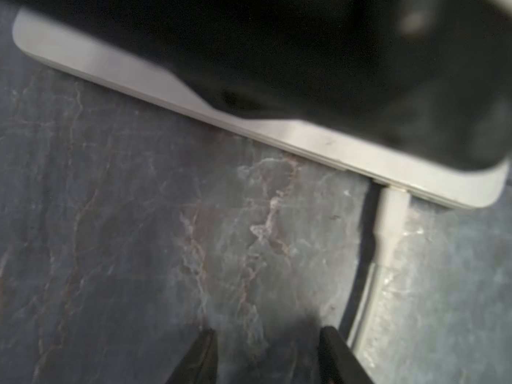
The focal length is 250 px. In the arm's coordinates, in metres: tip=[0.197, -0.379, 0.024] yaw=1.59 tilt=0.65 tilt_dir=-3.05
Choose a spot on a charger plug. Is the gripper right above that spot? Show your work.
Charger plug: at (392, 210)
Spot straight below the gripper: (264, 336)
Offset right in the image ≈ 0.051 m
Offset up in the image ≈ 0.048 m
Image right, in the arm's axes = (cos(yaw), sin(yaw)) = (cos(1.59), sin(1.59)) = (-0.019, 1.000)
Image up, in the arm's axes = (-sin(yaw), cos(yaw)) = (-1.000, -0.019)
Move = offset right × image right + offset up × image up = 0.051 × (-0.019, 1.000) + 0.048 × (-1.000, -0.019) = (-0.049, 0.050) m
Goal = tip + move = (0.197, -0.379) + (-0.049, 0.050) = (0.148, -0.329) m
Length of the move = √((-0.049)² + 0.050²) = 0.070 m
Lined up (within 0.02 m)? 0.070 ≥ 0.02, so no
